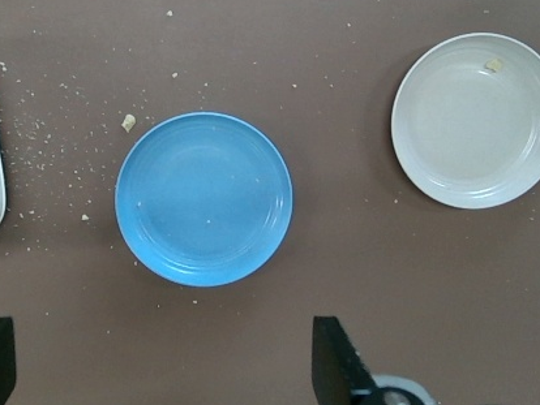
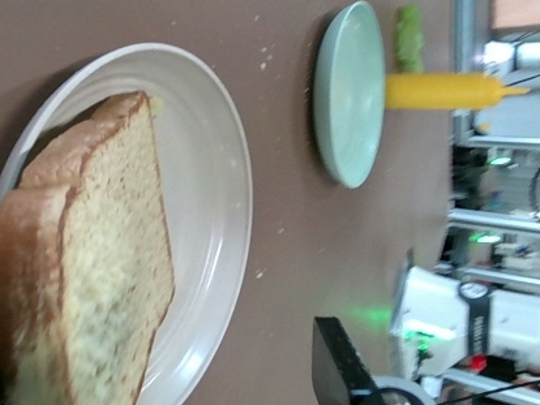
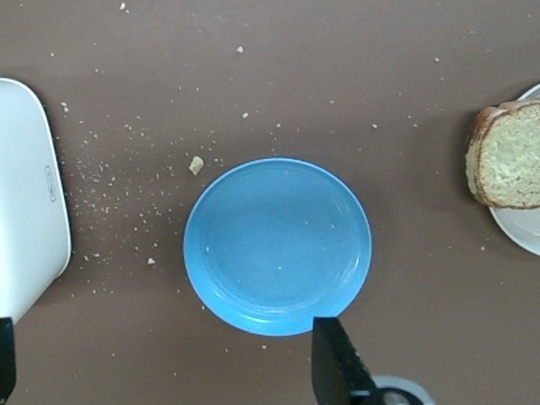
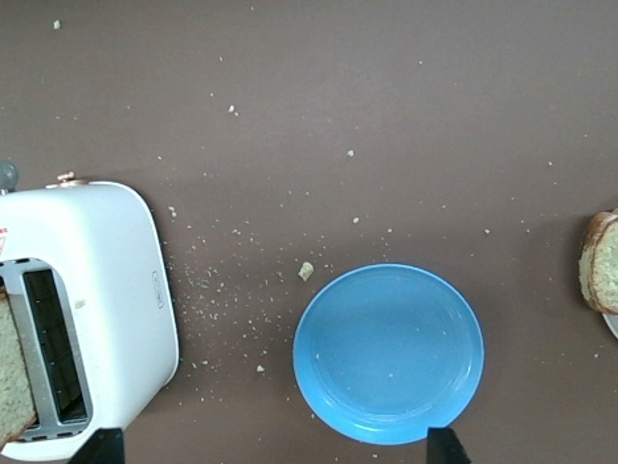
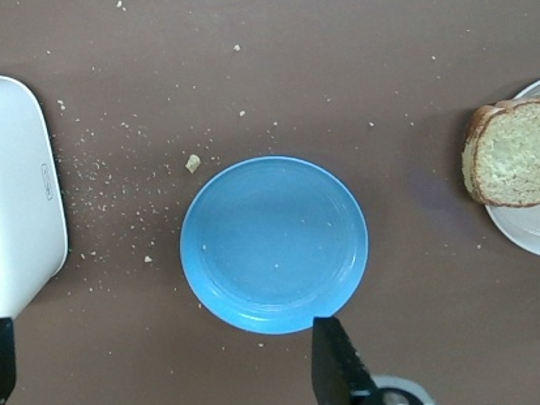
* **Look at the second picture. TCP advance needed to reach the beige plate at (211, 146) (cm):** 15.4
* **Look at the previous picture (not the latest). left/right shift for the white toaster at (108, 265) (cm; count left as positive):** 15.7
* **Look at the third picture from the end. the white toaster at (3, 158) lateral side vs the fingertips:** left
